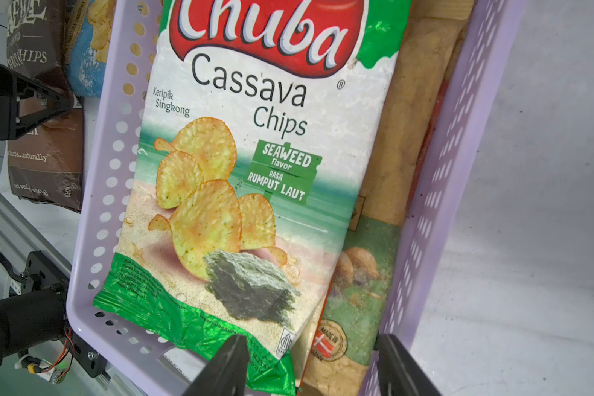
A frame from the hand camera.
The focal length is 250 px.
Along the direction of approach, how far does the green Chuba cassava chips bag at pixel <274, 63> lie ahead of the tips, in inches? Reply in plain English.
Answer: Only counting the approach direction, the green Chuba cassava chips bag at pixel <274, 63> is forward of the fingertip plane by 4.4 inches.
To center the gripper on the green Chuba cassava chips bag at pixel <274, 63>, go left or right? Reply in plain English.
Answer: To bring the tool in line with the green Chuba cassava chips bag at pixel <274, 63>, nudge it left.
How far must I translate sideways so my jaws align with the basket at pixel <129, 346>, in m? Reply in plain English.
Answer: The lateral offset of the basket at pixel <129, 346> from the gripper fingertips is 0.144 metres left.
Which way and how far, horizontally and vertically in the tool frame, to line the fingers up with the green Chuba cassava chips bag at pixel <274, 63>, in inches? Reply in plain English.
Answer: Aligning the claw with the green Chuba cassava chips bag at pixel <274, 63> in the gripper frame takes 1.0 inches left and 3.6 inches up.
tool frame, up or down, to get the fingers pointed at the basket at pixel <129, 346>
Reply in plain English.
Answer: In the end effector's frame, the vertical direction toward the basket at pixel <129, 346> is down.
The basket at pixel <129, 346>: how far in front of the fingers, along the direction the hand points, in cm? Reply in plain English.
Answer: Projected onto the approach axis, the distance from the fingertips to the basket at pixel <129, 346> comes to 6.7 centimetres.
